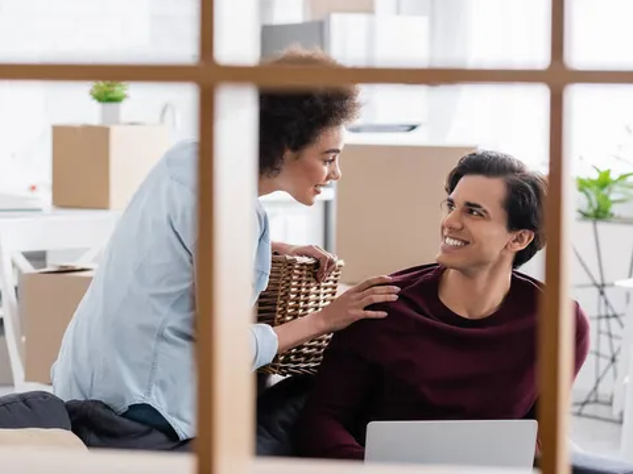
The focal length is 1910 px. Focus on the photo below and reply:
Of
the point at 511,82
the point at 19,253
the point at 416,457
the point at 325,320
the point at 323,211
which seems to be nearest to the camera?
the point at 511,82

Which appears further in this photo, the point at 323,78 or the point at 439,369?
the point at 439,369

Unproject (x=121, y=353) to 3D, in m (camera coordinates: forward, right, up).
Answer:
(3.23, -0.33, -0.20)

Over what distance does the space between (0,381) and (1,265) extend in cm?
201

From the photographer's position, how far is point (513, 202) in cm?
396

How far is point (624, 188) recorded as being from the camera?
25.1ft

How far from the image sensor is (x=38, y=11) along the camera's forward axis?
28.8ft

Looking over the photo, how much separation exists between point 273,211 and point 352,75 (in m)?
7.35

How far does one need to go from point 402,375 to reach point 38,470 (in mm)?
2457

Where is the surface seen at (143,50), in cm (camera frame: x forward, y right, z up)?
(907, -82, 89)

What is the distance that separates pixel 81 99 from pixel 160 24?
566 millimetres

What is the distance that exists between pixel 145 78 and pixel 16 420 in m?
1.81

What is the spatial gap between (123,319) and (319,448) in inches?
17.0

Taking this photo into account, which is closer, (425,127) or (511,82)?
(511,82)

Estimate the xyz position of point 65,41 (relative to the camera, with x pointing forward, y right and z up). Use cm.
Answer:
(886, -117, 91)

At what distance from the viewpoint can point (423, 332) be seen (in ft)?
12.1

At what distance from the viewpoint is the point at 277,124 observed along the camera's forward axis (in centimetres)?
364

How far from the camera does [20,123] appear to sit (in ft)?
28.6

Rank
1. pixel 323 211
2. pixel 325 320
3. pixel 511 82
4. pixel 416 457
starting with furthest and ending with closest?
pixel 323 211 → pixel 325 320 → pixel 416 457 → pixel 511 82

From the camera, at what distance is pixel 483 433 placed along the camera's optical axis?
118 inches

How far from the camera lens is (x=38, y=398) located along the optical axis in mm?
2872

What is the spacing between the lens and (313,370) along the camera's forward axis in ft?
12.4
